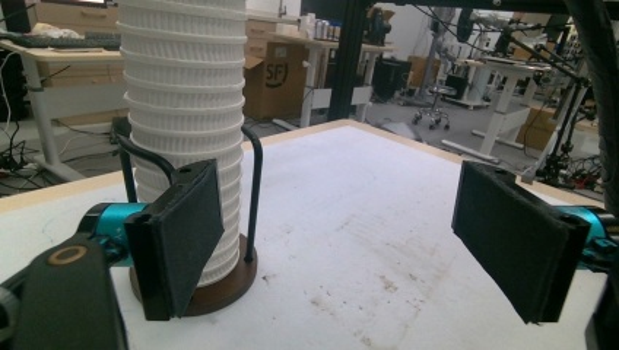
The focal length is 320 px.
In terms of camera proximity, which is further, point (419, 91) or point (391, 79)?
point (419, 91)

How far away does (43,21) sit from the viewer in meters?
1.617

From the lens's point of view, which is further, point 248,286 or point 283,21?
point 283,21

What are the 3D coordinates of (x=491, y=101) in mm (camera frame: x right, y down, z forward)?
(2874, -1130, 4947)

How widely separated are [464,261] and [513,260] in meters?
0.301

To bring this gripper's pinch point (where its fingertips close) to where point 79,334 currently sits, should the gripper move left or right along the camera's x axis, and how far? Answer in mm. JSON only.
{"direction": "left", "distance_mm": 42}

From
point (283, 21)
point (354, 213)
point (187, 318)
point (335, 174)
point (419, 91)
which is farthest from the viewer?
point (419, 91)

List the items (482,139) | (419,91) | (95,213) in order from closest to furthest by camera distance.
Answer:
(95,213), (482,139), (419,91)

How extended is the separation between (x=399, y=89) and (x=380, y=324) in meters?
4.680

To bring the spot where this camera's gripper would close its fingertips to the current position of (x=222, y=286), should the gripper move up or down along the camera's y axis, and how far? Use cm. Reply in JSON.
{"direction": "down", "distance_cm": 8.6}

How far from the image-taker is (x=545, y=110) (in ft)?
9.472

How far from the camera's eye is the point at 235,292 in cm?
25.7

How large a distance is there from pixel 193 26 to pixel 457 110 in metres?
4.666

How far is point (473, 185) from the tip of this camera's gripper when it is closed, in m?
0.043

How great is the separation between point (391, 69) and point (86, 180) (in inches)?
162.50

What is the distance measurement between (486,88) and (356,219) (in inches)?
215.02

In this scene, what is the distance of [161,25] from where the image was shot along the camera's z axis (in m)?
0.170

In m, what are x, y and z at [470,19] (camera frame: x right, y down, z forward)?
(2.164, -2.051, 4.188)

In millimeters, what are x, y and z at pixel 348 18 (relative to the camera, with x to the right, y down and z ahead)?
(173, -680, 1381)

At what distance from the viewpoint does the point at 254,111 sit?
2692 millimetres

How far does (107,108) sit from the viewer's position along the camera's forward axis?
1695 mm

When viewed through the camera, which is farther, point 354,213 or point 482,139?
point 482,139

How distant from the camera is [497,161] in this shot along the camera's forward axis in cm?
249.9

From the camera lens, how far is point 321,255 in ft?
1.059

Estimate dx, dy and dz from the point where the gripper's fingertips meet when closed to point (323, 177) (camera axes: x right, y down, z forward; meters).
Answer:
(0.012, 0.000, 0.379)

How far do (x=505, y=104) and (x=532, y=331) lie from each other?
8.355 ft

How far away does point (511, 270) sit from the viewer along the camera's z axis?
0.078 metres
